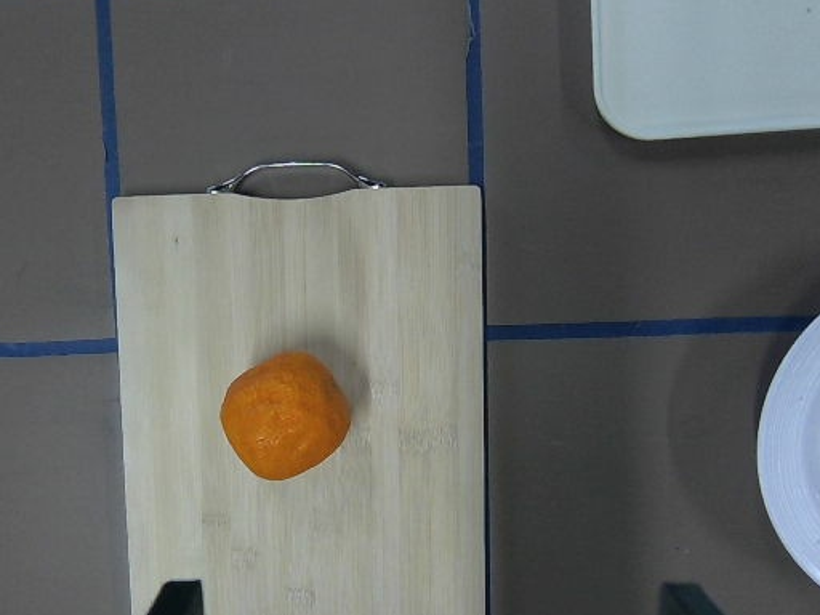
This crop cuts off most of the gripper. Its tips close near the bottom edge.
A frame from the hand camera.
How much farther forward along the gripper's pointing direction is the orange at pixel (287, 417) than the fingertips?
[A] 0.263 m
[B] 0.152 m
[A]
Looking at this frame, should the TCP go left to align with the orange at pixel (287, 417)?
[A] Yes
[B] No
[A]
